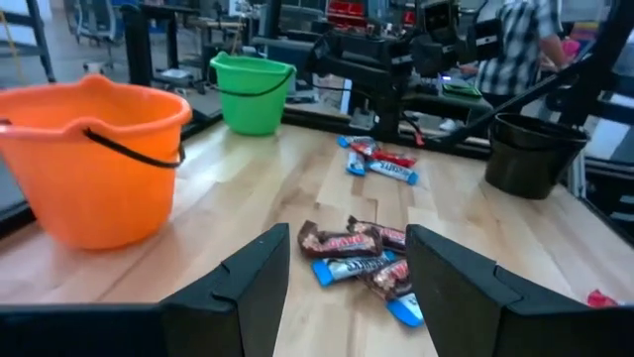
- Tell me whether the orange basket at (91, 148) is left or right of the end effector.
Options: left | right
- left
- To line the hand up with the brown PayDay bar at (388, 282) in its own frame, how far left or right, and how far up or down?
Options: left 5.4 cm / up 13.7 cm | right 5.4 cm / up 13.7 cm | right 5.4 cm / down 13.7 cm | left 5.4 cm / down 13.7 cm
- right 5.4 cm / down 13.7 cm
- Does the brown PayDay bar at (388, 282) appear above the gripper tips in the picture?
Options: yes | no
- no
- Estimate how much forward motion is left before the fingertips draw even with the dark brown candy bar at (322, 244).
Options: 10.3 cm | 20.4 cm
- 20.4 cm
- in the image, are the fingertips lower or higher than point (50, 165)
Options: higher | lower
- lower
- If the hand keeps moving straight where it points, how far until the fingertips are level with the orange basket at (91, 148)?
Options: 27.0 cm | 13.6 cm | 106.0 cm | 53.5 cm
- 13.6 cm
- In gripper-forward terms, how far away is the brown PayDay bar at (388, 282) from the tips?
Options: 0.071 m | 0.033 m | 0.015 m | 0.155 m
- 0.155 m
